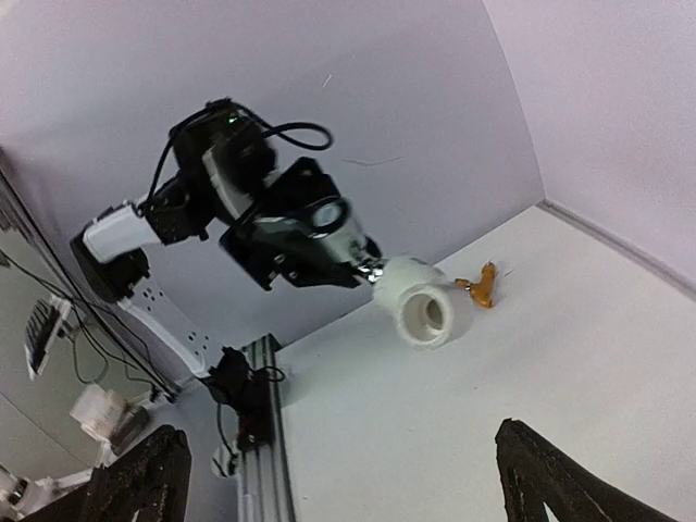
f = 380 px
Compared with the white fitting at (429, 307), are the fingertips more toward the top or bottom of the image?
The fingertips are closer to the bottom edge than the white fitting at (429, 307).
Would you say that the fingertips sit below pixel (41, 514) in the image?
No.
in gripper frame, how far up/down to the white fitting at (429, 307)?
The TCP, moving up or down in the gripper frame to center on the white fitting at (429, 307), needs to go 2.1 centimeters down.
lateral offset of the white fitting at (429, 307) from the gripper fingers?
Laterally, the white fitting at (429, 307) lies away from the gripper tips by 4.5 centimeters to the right.
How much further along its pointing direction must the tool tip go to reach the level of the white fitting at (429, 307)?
The approach depth from the fingertips to the white fitting at (429, 307) is about 10.2 centimeters.
